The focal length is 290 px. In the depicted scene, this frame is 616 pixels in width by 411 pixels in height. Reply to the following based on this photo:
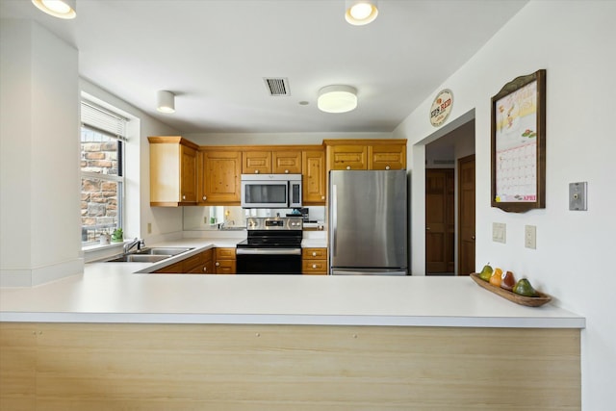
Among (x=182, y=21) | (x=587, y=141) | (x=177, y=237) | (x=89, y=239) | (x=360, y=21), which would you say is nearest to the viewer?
(x=587, y=141)

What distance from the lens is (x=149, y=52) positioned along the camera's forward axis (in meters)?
1.90

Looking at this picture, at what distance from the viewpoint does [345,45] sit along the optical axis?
1828mm

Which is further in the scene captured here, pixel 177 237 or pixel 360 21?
pixel 177 237

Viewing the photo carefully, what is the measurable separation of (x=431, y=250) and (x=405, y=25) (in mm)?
4349

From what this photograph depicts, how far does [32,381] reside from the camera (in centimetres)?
121

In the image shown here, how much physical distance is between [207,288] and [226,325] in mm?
371

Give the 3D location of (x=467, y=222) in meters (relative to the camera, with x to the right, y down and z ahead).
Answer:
(2.34, 0.26, 4.32)

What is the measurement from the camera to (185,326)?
1.18 m

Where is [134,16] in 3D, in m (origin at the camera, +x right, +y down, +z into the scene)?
(-0.91, -0.99, 1.54)

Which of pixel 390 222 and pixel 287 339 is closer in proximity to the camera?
pixel 287 339

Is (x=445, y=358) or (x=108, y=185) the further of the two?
(x=108, y=185)

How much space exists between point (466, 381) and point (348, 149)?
2703mm

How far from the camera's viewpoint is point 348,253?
3.18m

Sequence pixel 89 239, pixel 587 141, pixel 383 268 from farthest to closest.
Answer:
pixel 383 268 > pixel 89 239 > pixel 587 141

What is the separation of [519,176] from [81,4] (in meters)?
2.32

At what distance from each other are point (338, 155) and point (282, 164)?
30.7 inches

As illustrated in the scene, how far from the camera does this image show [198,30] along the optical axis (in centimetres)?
166

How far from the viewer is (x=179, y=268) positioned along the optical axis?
2641 mm

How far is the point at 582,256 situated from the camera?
1.10 metres

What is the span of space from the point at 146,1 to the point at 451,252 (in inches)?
210

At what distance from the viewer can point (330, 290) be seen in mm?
1473

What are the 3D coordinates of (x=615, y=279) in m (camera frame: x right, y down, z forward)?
(1.03, 0.25, 0.98)
